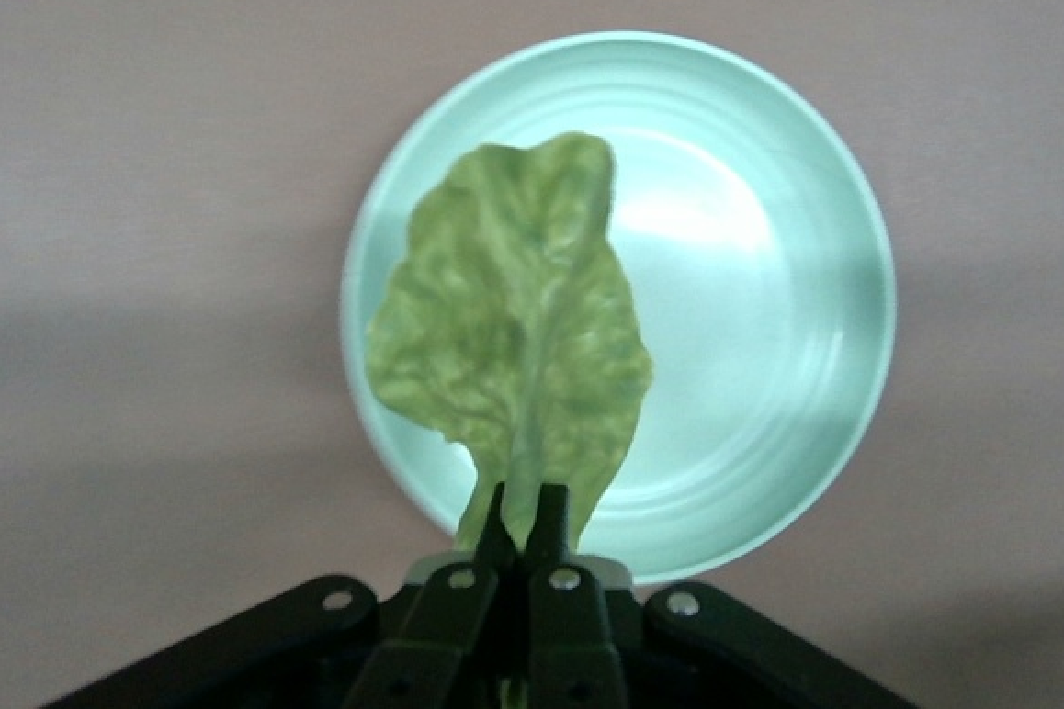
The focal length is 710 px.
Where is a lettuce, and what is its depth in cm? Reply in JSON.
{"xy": [517, 335], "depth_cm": 15.7}
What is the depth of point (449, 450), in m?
0.257
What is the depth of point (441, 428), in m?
0.165
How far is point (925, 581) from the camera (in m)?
0.306
